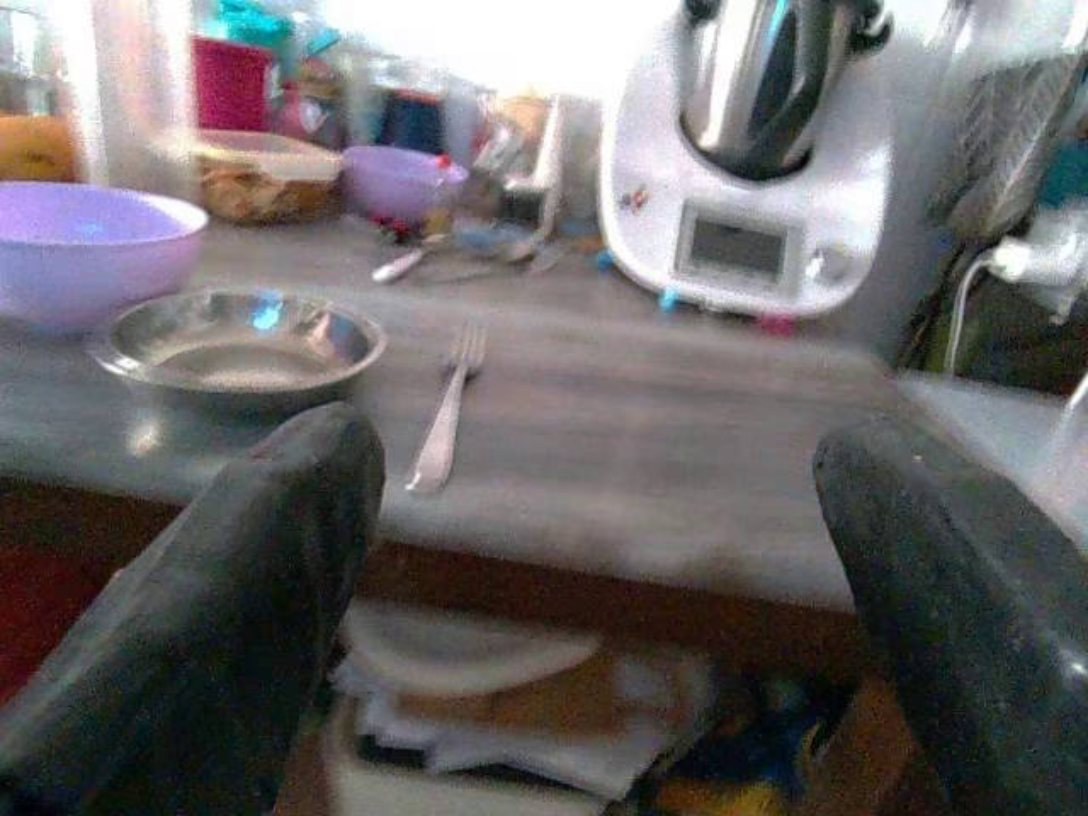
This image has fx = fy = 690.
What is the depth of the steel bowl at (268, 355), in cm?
36.3
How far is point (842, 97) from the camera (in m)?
0.709
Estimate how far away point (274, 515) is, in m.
0.069
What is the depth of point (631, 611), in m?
0.315
